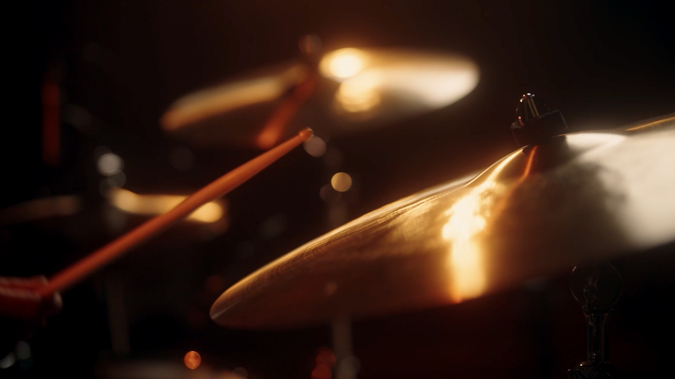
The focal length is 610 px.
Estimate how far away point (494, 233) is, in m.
0.423
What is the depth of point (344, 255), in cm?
44.8
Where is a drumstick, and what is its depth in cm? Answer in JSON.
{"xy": [169, 218], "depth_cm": 52.2}
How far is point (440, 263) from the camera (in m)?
0.430
